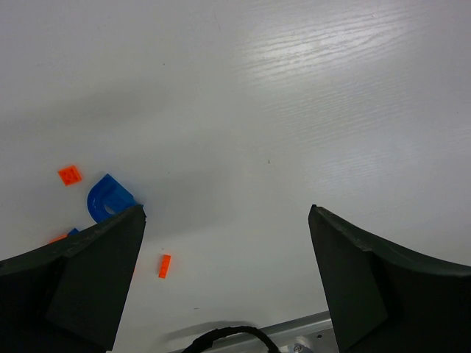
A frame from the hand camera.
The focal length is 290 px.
What is the projected distance from the fingertips to the small orange bar at (165, 259) along the approach direction? (in mm) 51
Estimate how far the small orange bar at (165, 259) sits to the left or right of the gripper tips. (in mm) Positive means left. +71
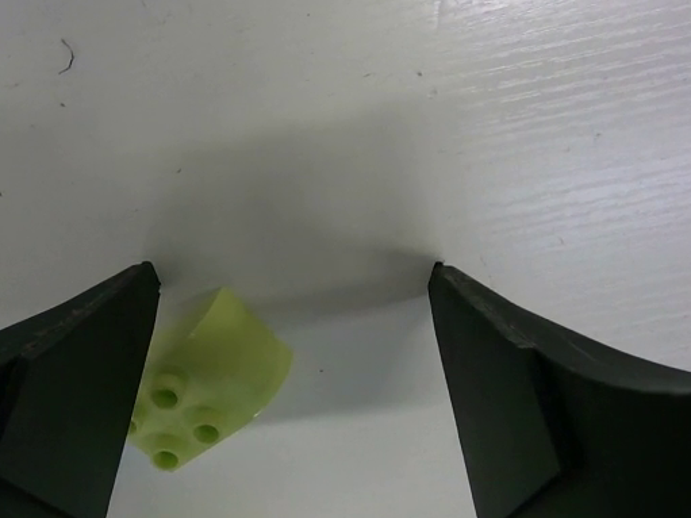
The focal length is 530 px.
Estimate how far the lime-green lego brick sits to the left or right of the gripper tips. (in mm) Positive means left. +19
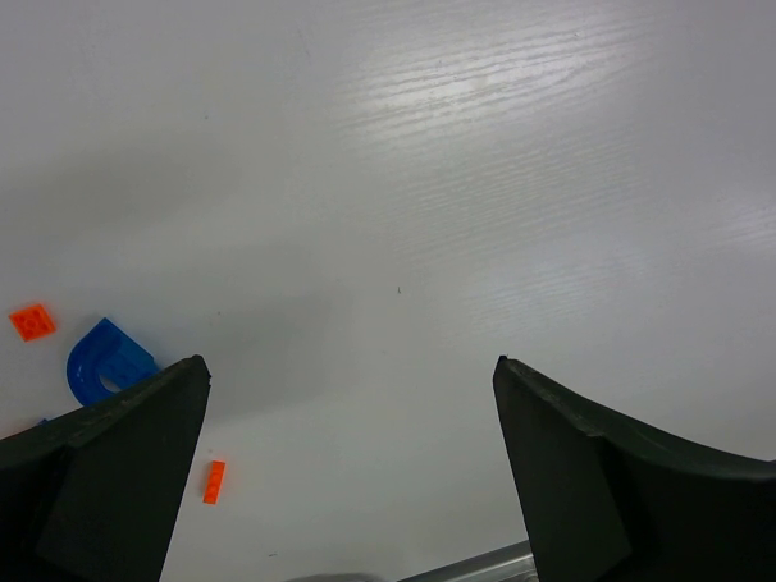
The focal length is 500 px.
Estimate how far the small orange brick at (31, 320) sits to the left or right of the gripper tips. (in mm) Positive means left. +168
